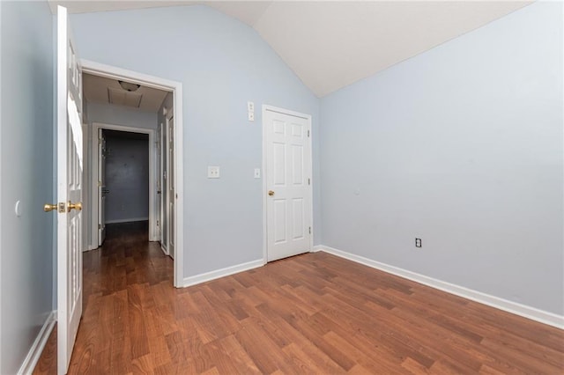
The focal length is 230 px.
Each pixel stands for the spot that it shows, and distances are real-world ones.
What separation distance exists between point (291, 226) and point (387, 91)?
6.76ft

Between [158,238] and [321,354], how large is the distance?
3.80 metres

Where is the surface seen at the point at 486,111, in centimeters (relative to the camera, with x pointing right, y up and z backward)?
(174, 65, -198)

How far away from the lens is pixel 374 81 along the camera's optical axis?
9.22 feet

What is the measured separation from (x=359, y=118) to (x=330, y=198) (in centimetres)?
117

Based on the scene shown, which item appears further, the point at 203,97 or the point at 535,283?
the point at 203,97

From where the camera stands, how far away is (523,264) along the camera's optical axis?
1811mm

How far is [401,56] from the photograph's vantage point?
2.49 meters

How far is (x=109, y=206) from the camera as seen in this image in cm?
630

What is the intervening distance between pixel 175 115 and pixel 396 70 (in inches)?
95.2

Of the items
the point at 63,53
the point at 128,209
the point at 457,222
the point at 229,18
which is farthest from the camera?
the point at 128,209

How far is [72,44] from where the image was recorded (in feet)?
4.85

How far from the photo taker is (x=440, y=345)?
4.82ft

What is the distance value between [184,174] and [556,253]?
3.10 m

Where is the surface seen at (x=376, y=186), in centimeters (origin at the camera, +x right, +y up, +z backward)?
(114, 2, -281)

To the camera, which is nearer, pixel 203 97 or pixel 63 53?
pixel 63 53

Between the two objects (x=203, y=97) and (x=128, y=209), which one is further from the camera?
(x=128, y=209)

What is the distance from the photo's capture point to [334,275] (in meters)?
2.57

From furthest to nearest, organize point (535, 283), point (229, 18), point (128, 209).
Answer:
point (128, 209) → point (229, 18) → point (535, 283)

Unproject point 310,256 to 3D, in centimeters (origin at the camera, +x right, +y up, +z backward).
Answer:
(40, -97, -326)

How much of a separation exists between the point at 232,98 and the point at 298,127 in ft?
3.45

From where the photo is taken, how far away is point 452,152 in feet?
7.14

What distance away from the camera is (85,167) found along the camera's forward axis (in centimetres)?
359
